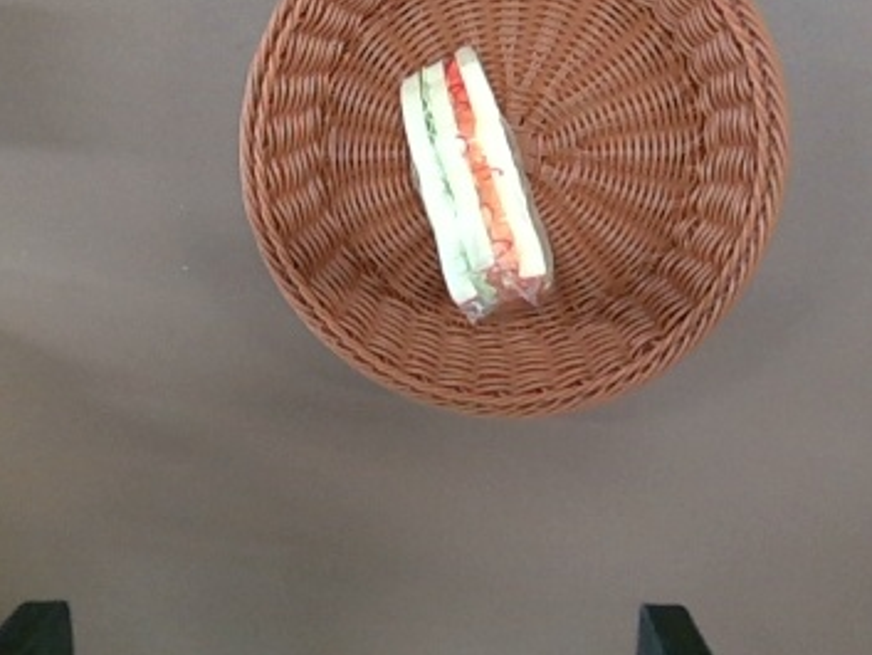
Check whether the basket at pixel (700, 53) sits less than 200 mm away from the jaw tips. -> No.
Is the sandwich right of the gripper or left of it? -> right
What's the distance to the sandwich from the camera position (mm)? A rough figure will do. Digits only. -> 478
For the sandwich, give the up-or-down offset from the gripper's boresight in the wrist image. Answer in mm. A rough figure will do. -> up: 61
